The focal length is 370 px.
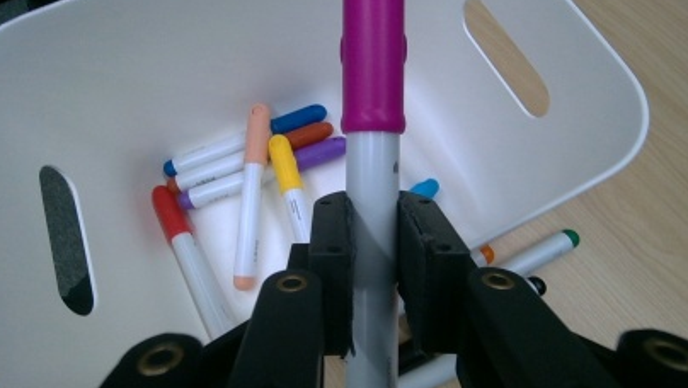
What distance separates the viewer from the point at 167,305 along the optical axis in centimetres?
23.5

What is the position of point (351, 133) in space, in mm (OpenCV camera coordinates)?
(2, -16, 100)

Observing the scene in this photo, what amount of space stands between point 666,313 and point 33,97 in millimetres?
402

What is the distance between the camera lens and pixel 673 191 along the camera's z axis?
280 mm

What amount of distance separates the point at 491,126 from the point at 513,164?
1.10 inches

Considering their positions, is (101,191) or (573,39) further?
(101,191)

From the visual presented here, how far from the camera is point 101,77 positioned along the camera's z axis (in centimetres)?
20.7

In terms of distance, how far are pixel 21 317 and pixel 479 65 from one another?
258mm

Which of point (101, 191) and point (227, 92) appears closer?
point (101, 191)

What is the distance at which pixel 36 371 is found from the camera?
0.13m

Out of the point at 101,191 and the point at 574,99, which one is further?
the point at 101,191

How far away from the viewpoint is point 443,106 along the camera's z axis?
0.906 ft

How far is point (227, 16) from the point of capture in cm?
21.6

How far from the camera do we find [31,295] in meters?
0.15

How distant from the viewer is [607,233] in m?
0.27

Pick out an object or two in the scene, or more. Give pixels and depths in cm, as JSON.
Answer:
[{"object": "magenta cap", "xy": [372, 68], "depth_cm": 9.4}, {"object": "green-capped marker", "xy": [542, 251], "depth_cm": 25.5}, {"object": "white bin", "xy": [149, 68], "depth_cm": 21.9}]

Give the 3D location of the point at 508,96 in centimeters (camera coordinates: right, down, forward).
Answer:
(9.5, -5.6, 21.4)
